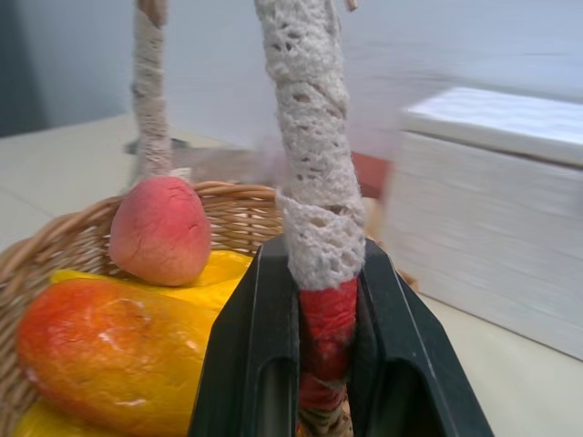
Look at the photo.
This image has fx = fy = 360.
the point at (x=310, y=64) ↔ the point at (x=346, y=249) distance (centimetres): 3
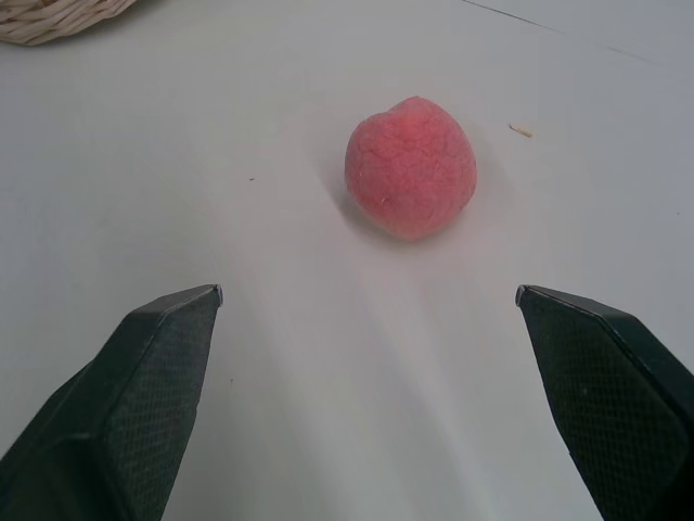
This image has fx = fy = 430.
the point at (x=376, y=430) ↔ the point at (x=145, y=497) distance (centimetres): 13
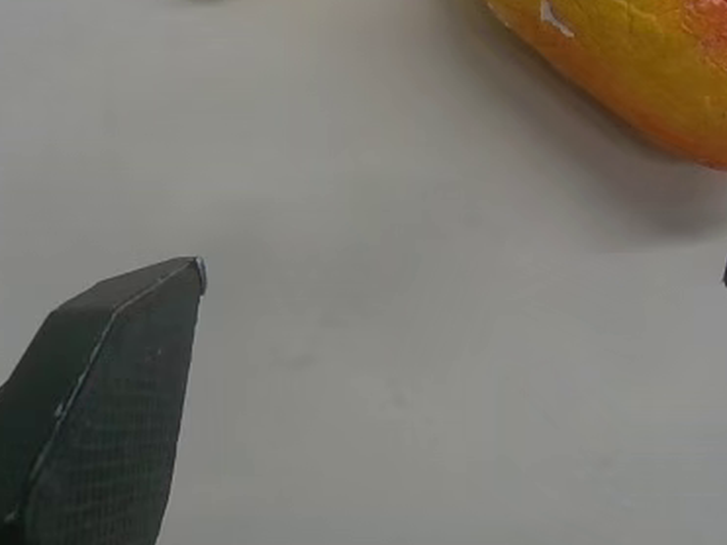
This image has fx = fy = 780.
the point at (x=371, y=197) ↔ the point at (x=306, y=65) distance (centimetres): 4
